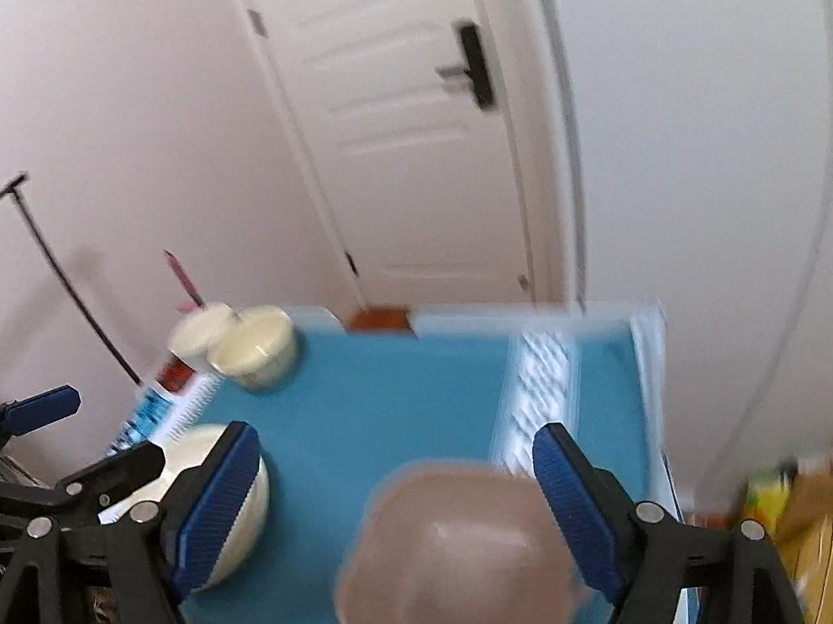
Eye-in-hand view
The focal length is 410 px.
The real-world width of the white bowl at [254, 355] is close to 11 centimeters.
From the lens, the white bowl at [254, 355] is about 50 centimeters away.
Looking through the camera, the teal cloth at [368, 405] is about 44 centimeters away.
